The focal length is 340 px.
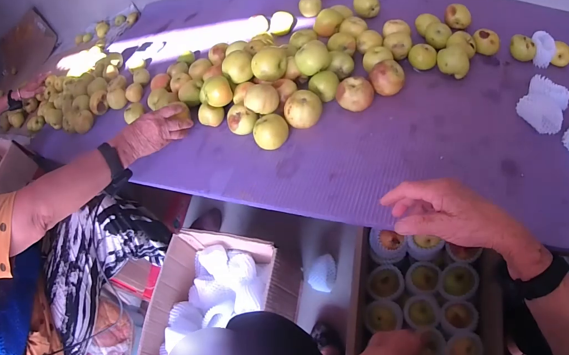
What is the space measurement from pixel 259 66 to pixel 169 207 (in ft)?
2.03

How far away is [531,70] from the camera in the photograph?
575mm

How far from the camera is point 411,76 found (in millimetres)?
632

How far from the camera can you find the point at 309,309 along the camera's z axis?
2.811 feet

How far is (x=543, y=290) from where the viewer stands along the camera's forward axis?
0.827 feet

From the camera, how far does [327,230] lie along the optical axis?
96.8 centimetres

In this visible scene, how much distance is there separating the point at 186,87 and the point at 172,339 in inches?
21.84

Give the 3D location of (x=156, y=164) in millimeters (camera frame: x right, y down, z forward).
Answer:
(-273, -30, 690)

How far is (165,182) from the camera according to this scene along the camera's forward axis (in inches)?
25.64

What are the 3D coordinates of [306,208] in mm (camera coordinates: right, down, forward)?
(34, 49, 531)

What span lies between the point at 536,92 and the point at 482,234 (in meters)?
0.39

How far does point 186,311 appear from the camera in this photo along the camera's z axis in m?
0.77

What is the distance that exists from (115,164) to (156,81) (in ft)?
1.02

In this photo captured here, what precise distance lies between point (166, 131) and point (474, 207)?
0.55 meters

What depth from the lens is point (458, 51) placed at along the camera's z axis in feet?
1.88

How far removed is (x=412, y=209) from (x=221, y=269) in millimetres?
541

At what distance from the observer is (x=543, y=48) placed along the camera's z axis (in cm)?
54.5

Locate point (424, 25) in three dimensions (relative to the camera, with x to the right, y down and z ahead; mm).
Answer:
(299, -352, 668)
